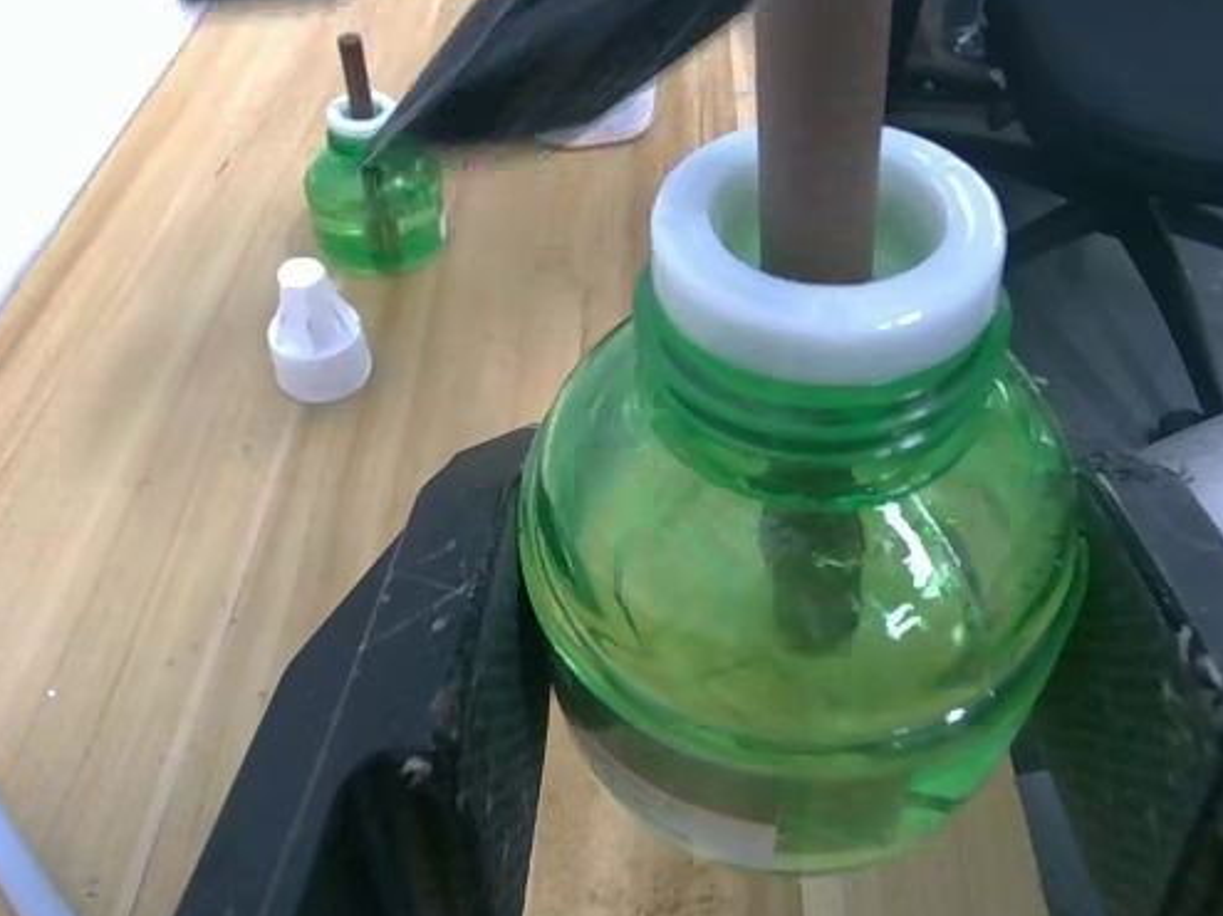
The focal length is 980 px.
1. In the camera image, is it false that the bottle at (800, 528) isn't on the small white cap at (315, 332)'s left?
no
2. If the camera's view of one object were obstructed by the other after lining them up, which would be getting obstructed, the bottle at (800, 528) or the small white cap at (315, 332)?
the small white cap
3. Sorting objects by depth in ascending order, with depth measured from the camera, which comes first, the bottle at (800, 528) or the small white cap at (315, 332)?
the bottle
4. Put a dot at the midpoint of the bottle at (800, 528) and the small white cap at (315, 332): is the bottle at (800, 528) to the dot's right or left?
right
